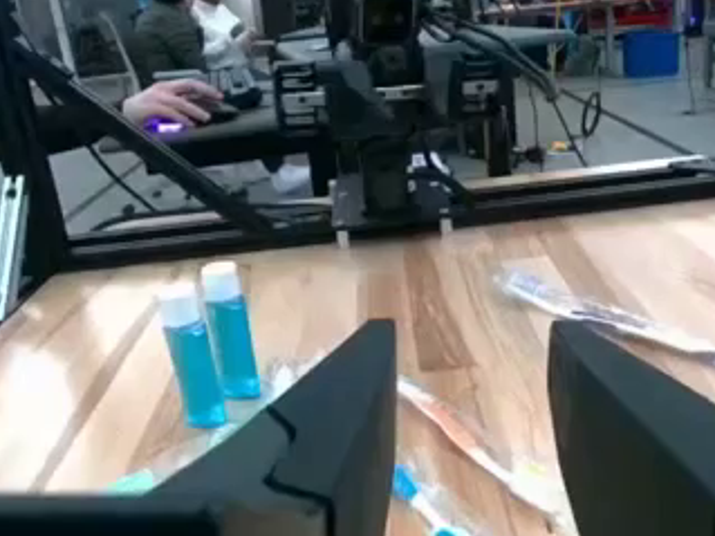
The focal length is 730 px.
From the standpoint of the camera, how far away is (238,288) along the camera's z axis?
0.43 meters

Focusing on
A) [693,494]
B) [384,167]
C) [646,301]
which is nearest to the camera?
[693,494]

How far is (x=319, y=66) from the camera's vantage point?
53.9cm

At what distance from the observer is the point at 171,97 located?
3.757 ft

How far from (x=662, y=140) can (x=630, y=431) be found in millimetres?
4485

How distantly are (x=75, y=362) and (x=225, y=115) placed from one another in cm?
67.8

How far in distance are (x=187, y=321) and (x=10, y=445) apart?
0.15 m

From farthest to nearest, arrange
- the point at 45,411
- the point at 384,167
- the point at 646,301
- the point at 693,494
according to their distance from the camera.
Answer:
1. the point at 384,167
2. the point at 646,301
3. the point at 45,411
4. the point at 693,494

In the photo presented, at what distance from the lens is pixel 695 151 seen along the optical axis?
3.87m

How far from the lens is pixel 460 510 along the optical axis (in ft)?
1.20

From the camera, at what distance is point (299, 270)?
705 millimetres

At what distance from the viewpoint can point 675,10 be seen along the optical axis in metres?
5.24

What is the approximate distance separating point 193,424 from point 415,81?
302 millimetres

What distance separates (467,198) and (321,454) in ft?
2.37

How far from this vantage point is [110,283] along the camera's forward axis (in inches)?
28.68

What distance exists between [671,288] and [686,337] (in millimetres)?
90

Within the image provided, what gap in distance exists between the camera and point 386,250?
0.72 m

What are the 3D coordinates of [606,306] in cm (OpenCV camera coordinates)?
(19.2, 2.9, 55.1)

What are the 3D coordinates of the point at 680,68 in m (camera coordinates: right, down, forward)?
(2.496, -1.539, 5.390)

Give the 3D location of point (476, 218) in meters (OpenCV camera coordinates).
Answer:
(0.126, -0.052, 0.763)

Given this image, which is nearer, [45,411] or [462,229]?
[45,411]

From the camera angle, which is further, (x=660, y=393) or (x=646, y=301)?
(x=646, y=301)

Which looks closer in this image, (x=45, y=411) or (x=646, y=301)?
(x=45, y=411)
